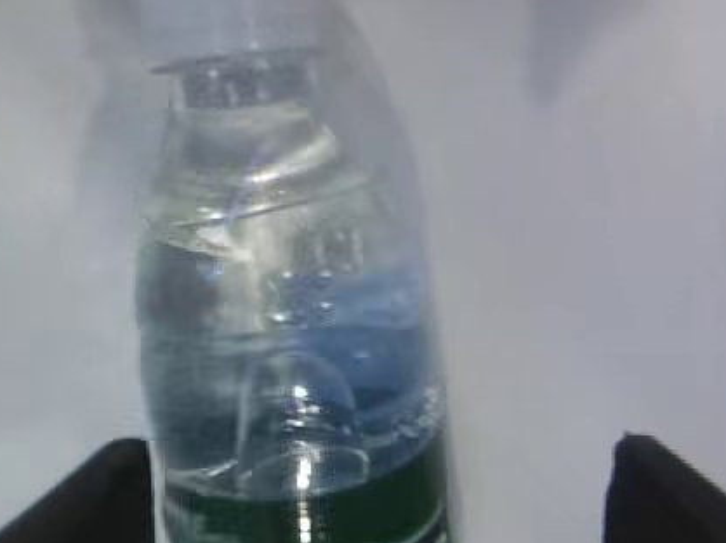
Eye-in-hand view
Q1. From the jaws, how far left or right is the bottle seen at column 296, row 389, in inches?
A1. 0.6in to the left, roughly.

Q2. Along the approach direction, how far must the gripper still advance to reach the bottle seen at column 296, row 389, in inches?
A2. 1.5in or so.

